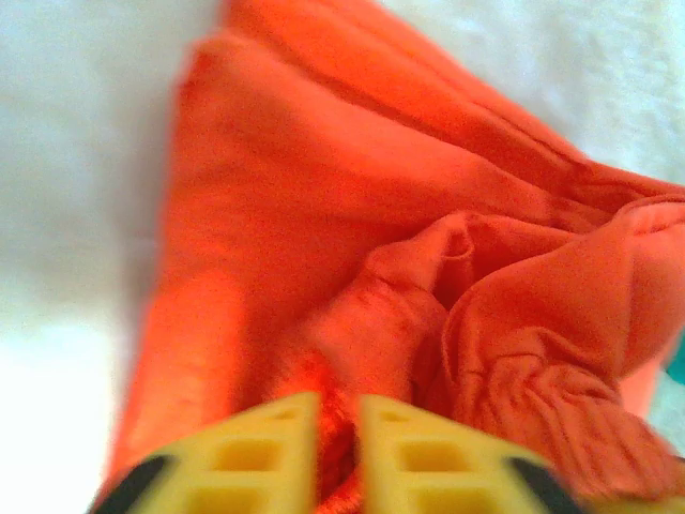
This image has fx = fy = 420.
**What distance is the surface at (675, 409) from the camera at?**
about 44.1 centimetres

**What distance is the surface at (80, 114) from the camera at?**
about 10.6 centimetres

**What distance is the surface at (191, 168) from the camera at?**
about 12.2 centimetres

**What distance is the surface at (132, 53) from the camera at?**
about 11.1 centimetres

**What distance is the surface at (199, 287) from the camera at?**
about 12.4 centimetres

**What distance is the surface at (67, 477) from the camera at?**
about 11.5 centimetres

